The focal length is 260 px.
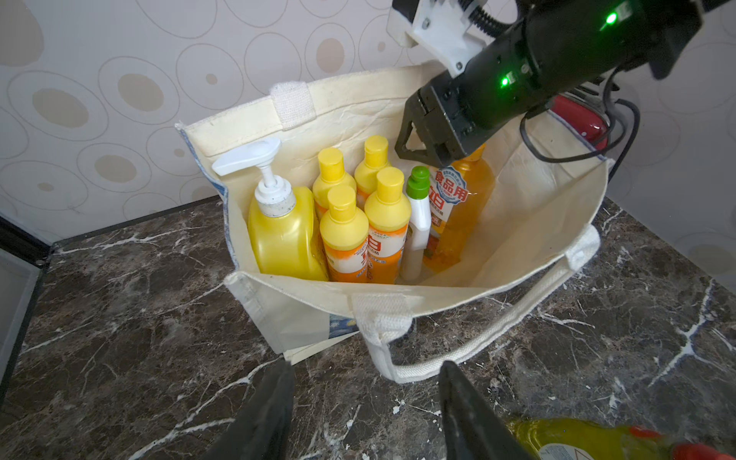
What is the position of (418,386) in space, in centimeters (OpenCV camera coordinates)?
(7.6, 20.8, 36.4)

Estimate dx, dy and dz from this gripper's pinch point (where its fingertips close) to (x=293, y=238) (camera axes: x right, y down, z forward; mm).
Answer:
(-71, -42, 161)

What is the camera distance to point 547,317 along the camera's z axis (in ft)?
1.38

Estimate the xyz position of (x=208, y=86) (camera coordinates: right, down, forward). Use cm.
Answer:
(-28.1, -24.1, 46.3)

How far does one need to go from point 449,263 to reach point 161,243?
553 mm

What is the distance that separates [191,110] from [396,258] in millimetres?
460

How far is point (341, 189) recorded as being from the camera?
0.824ft

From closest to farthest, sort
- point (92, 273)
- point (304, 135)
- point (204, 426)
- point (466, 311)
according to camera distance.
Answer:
point (304, 135) < point (204, 426) < point (466, 311) < point (92, 273)

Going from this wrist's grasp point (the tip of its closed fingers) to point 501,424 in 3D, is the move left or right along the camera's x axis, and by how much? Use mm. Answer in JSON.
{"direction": "right", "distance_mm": 35}

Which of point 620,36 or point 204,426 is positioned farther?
point 204,426

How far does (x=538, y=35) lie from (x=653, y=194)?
2.129ft

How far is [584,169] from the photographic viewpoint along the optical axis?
244 millimetres

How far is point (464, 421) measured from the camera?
0.233 feet

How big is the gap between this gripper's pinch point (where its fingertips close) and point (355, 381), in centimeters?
31.3

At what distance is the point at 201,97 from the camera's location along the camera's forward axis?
47.1 centimetres

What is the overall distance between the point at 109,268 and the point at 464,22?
65.6cm

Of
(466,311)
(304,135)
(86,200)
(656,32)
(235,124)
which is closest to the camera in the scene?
(656,32)

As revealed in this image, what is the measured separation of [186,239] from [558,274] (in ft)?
1.95

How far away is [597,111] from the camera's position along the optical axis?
0.42 metres

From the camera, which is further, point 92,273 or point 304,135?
point 92,273

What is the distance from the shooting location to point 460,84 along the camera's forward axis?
0.701 ft

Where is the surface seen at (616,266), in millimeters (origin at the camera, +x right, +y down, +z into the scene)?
(463, 64, 473)

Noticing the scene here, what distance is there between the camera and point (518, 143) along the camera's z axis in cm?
29.3

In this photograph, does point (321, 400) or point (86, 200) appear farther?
point (86, 200)

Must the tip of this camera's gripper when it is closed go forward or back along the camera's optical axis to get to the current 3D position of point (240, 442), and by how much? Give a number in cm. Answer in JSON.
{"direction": "back", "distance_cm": 3.4}

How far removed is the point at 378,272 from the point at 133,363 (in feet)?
1.27

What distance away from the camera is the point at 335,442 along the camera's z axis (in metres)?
0.33
